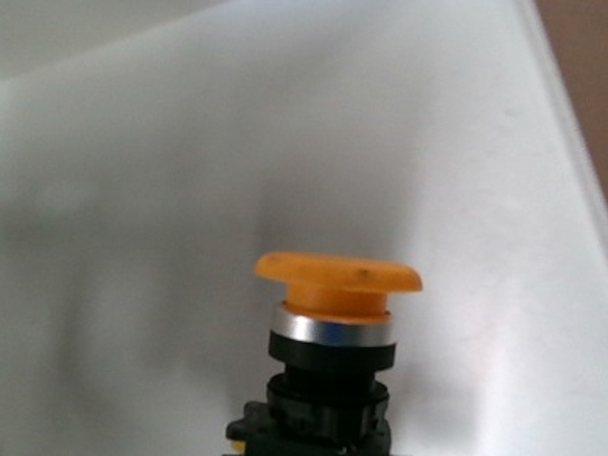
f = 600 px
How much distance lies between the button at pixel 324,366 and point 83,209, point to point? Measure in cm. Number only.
11.7
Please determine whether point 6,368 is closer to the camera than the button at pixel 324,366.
No.
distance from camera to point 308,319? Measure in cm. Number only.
12.6
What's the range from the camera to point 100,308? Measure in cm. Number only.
20.2
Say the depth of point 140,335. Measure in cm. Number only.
20.0
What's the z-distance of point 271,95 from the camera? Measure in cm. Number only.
20.3
